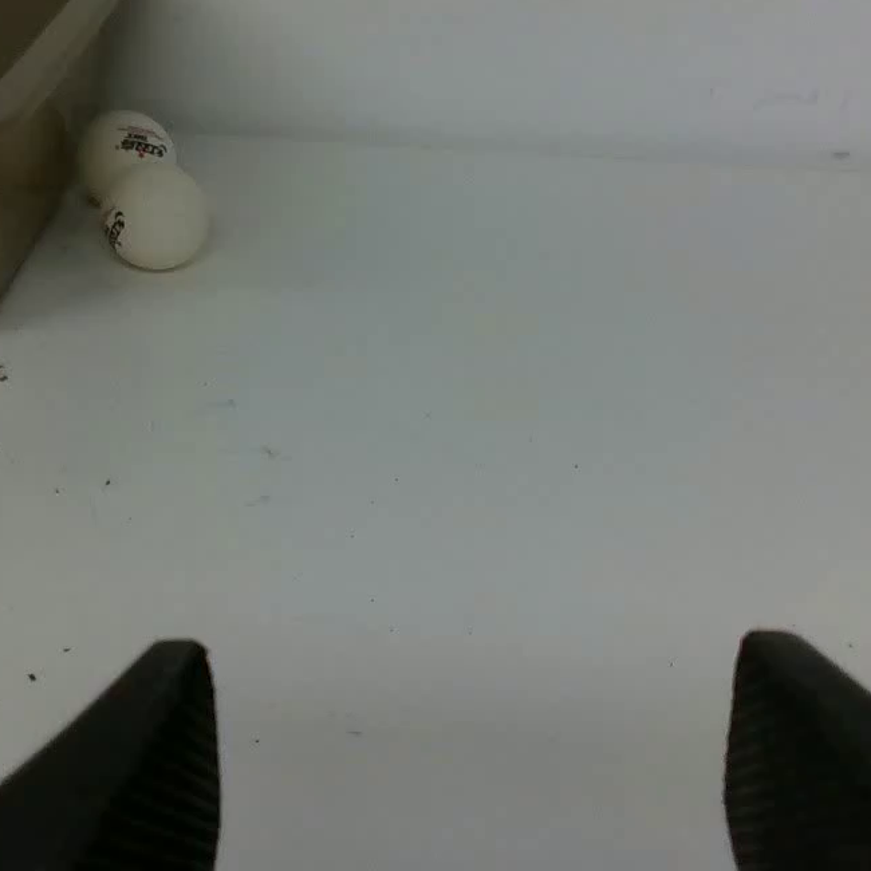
Q: Please say which way the inner ball @ column 126, row 146 must be moved horizontally for it to be centred in this photo.
A: Right.
Q: Do you think the outer ball @ column 156, row 217 is too wide for the gripper fingers if they open to 5 cm? True or false?
A: False.
Q: left or right: which way must the outer ball @ column 156, row 217 shift to be centred horizontally in the frame?
A: Right.
